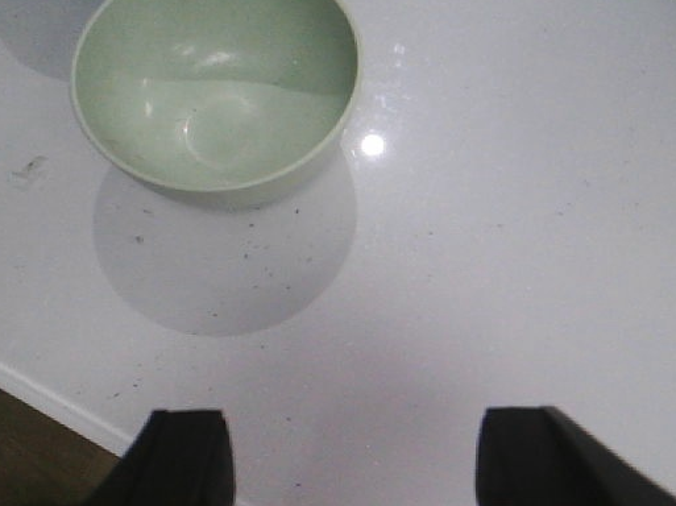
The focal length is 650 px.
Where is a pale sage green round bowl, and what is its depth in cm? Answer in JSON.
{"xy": [214, 86], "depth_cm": 35.3}
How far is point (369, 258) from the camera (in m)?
0.33
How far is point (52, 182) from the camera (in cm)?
34.1
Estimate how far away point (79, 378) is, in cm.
30.3
